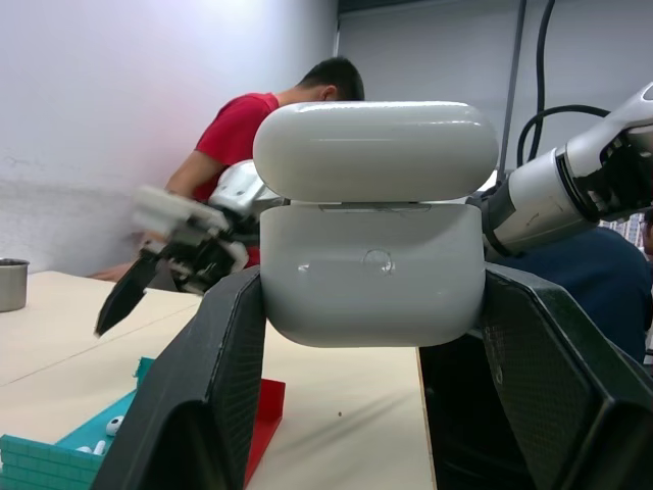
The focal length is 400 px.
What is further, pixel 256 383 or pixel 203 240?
pixel 203 240

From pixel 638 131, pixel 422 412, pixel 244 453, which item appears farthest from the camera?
pixel 422 412

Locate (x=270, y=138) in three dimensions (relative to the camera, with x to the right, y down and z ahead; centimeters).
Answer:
(-1.1, -2.3, 8.4)

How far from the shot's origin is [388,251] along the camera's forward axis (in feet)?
0.29

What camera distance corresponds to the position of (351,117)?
0.269ft

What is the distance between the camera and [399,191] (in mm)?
86

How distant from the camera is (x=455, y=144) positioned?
0.08 meters

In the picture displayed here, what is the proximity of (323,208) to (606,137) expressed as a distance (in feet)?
0.83

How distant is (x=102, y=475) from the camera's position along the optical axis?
5.0 centimetres

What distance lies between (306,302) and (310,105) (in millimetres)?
42

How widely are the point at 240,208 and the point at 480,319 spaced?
26.3cm

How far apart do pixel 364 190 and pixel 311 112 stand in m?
0.02

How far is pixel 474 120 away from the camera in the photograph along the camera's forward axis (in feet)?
0.27

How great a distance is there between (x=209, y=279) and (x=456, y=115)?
0.28 m

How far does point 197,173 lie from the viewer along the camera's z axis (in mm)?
929

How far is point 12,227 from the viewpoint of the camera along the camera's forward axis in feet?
2.68

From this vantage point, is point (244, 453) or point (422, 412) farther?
point (422, 412)

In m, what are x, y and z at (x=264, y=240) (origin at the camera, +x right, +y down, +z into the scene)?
(-0.014, -0.001, 0.093)

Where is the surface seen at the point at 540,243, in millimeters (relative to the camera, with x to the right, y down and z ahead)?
(173, -2, 318)

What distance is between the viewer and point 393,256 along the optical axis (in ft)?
0.29

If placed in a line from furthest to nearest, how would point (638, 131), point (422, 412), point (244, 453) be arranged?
point (422, 412)
point (638, 131)
point (244, 453)

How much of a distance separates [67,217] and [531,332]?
106.1 centimetres

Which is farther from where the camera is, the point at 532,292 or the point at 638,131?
the point at 638,131
